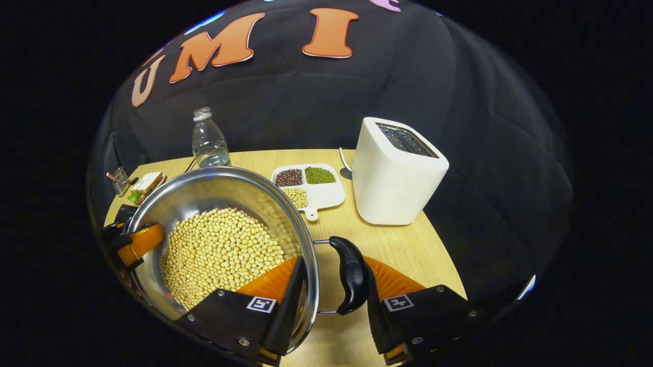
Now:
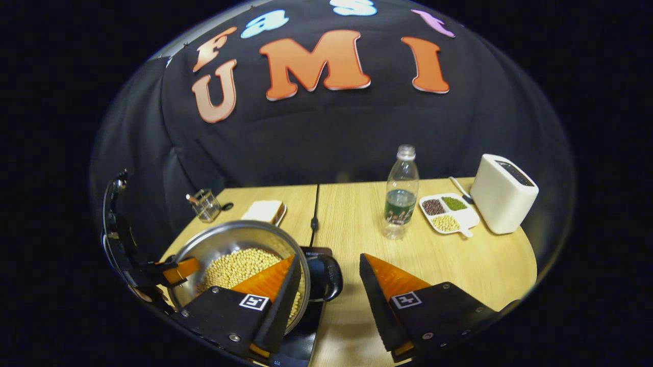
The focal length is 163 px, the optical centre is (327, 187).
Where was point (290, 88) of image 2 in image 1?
[186, 71]
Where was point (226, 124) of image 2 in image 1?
[143, 107]
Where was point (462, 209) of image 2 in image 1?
[325, 183]
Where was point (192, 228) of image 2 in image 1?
[115, 202]
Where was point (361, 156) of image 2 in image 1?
[240, 126]
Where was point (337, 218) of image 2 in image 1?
hidden
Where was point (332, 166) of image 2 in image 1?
hidden
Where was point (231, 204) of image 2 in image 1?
[137, 178]
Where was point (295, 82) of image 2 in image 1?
[191, 66]
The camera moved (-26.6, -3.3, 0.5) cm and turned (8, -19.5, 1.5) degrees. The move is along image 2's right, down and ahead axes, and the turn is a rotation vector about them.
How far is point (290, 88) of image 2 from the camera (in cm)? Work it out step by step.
Match in image 1: (186, 71)
Lens distortion: too large to triangulate
Depth ≈ 44.6 cm
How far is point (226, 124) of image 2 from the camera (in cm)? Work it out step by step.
Match in image 1: (143, 107)
Lens distortion: too large to triangulate
Depth ≈ 52.0 cm
